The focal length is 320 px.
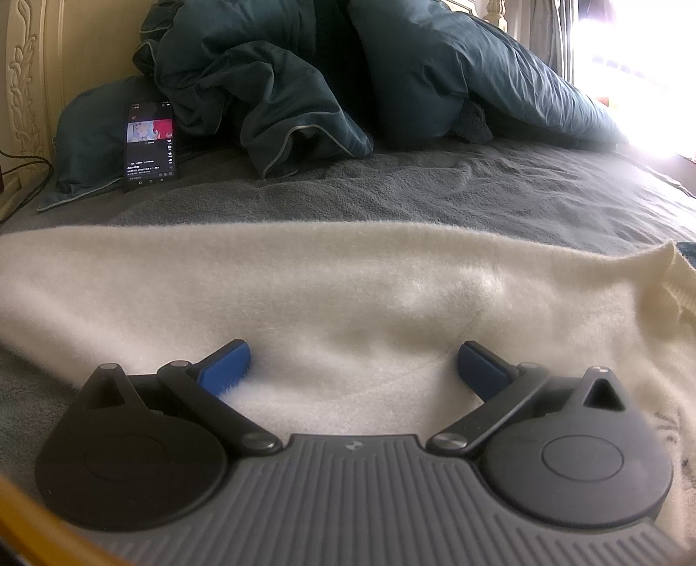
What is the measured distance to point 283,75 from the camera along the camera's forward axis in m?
0.31

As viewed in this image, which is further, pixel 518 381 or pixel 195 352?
pixel 195 352

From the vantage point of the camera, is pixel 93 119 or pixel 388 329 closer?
pixel 388 329

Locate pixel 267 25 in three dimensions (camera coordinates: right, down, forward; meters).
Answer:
(-0.119, -0.344, 0.339)

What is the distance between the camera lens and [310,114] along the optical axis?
298 millimetres

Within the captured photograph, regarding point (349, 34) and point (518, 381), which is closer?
point (518, 381)

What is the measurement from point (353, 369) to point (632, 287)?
18.8 cm

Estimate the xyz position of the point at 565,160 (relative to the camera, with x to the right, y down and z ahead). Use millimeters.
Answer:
(428, -230, 527)

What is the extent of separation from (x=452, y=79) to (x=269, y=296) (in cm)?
41.6

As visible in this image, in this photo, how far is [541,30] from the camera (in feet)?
3.99

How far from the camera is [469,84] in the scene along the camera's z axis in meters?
0.41

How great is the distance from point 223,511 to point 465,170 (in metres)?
0.42

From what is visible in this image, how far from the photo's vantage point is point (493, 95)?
1.430ft

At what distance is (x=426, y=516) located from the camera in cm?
4.2

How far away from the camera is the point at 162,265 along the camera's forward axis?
0.563 feet

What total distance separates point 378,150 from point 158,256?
34.0 cm

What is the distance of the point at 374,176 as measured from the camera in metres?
0.34

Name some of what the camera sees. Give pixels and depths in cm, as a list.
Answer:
- grey bedspread (435,192): 31.4 cm
- garment (348,288): 16.2 cm
- phone (151,146): 35.1 cm
